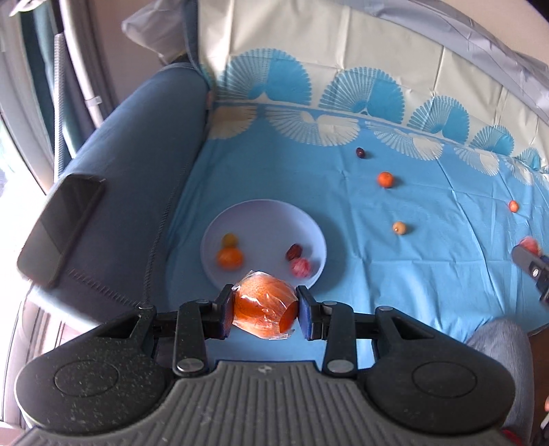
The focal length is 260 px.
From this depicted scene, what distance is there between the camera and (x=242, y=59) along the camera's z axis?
56.8 cm

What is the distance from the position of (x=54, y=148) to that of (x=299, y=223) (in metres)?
0.917

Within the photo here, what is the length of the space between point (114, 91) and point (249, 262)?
941 millimetres

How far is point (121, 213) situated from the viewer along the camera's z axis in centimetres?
30.3

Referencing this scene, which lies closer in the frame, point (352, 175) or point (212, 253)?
point (212, 253)

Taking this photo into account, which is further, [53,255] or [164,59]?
[164,59]

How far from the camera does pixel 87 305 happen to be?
0.223 meters

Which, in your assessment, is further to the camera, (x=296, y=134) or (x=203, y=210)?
(x=296, y=134)

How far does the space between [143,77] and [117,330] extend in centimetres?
103.5

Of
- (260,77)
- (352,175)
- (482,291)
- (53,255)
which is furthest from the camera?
(260,77)

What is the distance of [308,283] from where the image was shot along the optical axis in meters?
0.373

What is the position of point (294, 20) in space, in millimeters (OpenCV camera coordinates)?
(71, -543, 498)

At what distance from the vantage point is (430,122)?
0.655 meters

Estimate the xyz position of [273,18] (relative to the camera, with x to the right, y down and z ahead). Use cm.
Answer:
(1.7, -54.5, 49.7)

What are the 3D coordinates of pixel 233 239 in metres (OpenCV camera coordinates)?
(-0.055, 0.018, 0.412)

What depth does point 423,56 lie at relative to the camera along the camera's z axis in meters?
0.517

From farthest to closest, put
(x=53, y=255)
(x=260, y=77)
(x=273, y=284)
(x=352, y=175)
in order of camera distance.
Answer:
(x=260, y=77)
(x=352, y=175)
(x=53, y=255)
(x=273, y=284)

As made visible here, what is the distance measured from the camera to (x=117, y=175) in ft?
1.038

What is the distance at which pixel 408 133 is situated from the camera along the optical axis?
0.675 metres

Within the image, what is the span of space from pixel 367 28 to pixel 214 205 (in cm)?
62.0

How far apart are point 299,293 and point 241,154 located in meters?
0.500

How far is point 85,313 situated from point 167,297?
141 mm

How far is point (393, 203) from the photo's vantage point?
504mm
